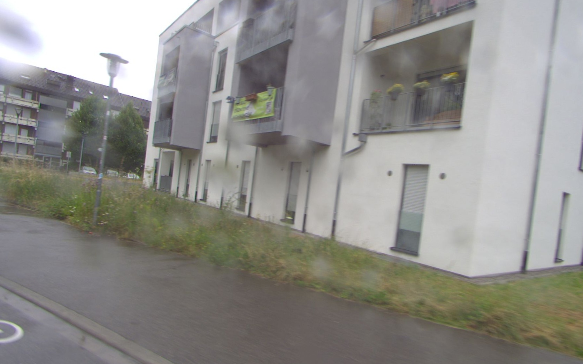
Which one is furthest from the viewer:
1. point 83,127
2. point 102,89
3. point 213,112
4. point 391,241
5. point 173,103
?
point 102,89

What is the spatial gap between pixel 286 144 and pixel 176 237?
296 inches

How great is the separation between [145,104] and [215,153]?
189 ft

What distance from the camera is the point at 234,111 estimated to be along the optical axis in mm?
14035

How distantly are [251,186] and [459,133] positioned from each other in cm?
1006

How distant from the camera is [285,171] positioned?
14.2m

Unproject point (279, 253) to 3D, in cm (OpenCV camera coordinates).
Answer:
(-23, 138, 686)

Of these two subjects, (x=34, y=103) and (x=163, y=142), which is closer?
(x=163, y=142)

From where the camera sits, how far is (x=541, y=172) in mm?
10077

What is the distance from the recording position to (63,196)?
1083 cm

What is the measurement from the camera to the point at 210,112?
2110 centimetres

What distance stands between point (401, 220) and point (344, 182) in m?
2.51

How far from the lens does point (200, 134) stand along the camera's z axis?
21.5 metres

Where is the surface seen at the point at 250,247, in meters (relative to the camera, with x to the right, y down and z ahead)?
(-0.91, 1.39, 7.54)

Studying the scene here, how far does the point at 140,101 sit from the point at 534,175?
73.2 metres

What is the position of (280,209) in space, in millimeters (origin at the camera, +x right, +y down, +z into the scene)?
(-441, 1108, 14225)

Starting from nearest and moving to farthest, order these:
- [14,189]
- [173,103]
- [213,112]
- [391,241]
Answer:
1. [391,241]
2. [14,189]
3. [213,112]
4. [173,103]

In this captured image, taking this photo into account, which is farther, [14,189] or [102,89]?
[102,89]

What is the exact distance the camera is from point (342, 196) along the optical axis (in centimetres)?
1147

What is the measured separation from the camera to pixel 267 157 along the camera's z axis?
50.7ft

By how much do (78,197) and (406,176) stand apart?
9.19 meters

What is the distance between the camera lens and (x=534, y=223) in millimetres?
10049

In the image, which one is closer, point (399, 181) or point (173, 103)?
point (399, 181)
